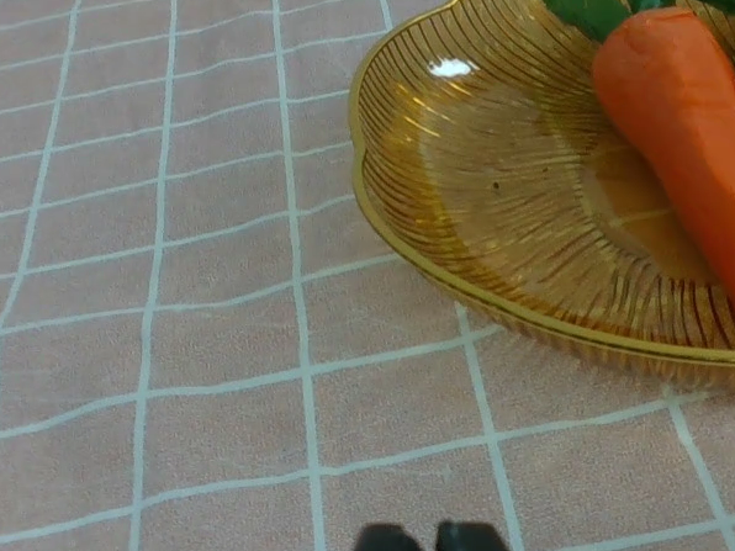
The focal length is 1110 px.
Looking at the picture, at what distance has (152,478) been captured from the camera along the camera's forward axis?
0.294 meters

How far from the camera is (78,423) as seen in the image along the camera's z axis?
1.036 ft

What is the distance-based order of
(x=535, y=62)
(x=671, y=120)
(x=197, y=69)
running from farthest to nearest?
(x=197, y=69) > (x=535, y=62) > (x=671, y=120)

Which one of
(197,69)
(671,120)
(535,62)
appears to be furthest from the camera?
(197,69)

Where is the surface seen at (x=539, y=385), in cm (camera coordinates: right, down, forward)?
(4.6, 2.9, 29.6)

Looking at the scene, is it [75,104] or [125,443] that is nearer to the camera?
[125,443]

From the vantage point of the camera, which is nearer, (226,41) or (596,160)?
(596,160)

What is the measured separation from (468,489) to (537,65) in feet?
0.596

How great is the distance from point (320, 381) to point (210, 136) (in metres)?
0.145

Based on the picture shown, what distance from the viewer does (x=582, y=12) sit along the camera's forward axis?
1.261ft

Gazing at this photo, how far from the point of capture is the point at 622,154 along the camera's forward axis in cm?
36.4

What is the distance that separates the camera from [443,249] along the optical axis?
32.8cm

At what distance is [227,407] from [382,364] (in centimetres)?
4.5

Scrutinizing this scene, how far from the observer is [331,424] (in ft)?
0.979

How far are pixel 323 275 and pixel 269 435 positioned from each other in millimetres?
65

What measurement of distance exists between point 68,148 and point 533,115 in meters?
0.178

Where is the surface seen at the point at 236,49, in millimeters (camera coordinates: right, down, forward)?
(-55, -94, 471)

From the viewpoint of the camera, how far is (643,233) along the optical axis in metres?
0.333

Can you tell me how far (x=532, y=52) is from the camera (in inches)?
15.69

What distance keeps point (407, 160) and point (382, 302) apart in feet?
0.169

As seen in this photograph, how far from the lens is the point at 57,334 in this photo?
348 millimetres

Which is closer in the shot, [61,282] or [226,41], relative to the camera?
[61,282]

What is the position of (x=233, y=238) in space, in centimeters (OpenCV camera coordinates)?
(-4.4, -1.2, 37.1)
